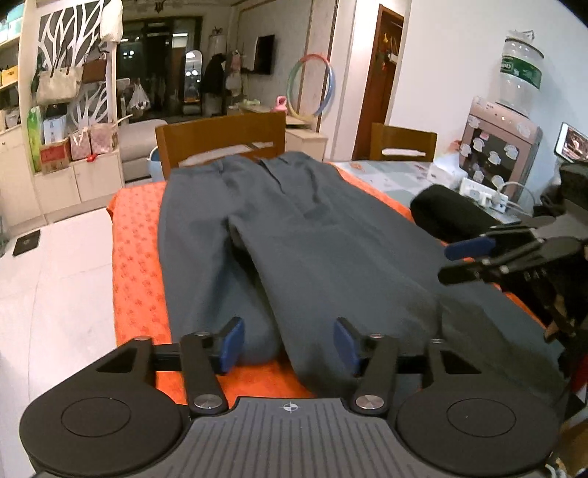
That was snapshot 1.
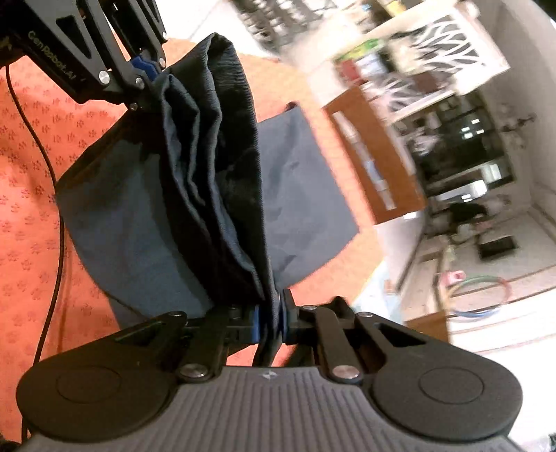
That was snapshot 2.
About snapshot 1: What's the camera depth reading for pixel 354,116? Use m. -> 2.85 meters.
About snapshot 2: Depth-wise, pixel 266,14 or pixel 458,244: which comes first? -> Pixel 266,14.
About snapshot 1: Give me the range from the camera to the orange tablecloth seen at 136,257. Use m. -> 0.34 meters.
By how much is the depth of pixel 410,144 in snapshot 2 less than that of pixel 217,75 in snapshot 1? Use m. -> 0.91 meters.
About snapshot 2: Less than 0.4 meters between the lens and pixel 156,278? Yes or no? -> Yes.
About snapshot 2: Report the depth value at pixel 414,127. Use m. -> 3.02 meters.
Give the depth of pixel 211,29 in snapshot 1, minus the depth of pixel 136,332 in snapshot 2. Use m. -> 3.51 meters.
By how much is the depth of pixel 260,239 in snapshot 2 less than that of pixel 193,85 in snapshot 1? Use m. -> 3.97 meters.
